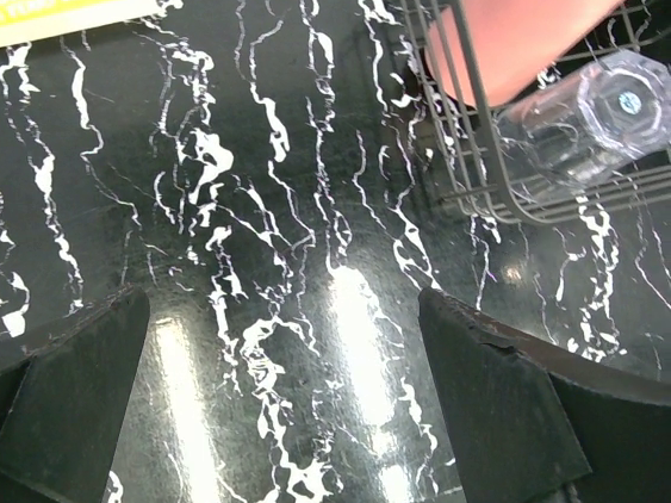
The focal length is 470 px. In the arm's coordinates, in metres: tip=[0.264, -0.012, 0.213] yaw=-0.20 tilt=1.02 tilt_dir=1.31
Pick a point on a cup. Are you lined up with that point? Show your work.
Cup: at (516, 19)
Where the gripper would land if it went straight down: (261, 303)
Gap right in the image ≈ 0.147 m
Gap up in the image ≈ 0.172 m
Image right, in the arm's axes = (cos(yaw), sin(yaw)) = (cos(-0.20), sin(-0.20)) = (0.980, -0.199)
Image up, in the arm's axes = (-sin(yaw), cos(yaw)) = (0.199, 0.980)
Move = gap right · image right + gap up · image up = 0.147 · (0.980, -0.199) + 0.172 · (0.199, 0.980) = (0.178, 0.139) m
Goal = tip + move = (0.264, -0.012) + (0.178, 0.139) = (0.442, 0.127) m
Distance to move = √(0.178² + 0.139²) = 0.226 m
Lined up (within 0.02 m)? 0.226 ≥ 0.02, so no
